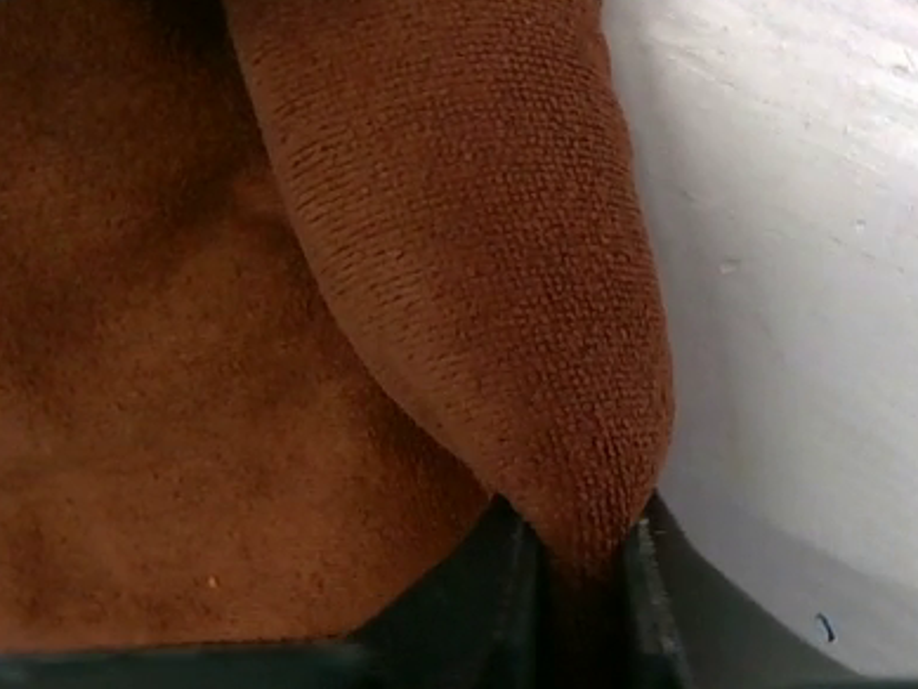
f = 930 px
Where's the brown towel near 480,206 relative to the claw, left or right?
left
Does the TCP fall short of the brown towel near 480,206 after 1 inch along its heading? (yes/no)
no
